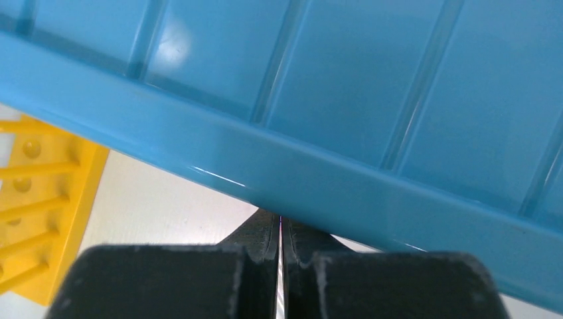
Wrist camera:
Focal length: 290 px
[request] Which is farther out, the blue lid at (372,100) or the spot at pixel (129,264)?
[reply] blue lid at (372,100)
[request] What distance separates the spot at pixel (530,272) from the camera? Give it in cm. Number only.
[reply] 7.6
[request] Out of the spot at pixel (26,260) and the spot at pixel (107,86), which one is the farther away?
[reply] spot at pixel (26,260)
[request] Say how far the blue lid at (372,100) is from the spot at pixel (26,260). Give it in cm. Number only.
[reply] 31.5
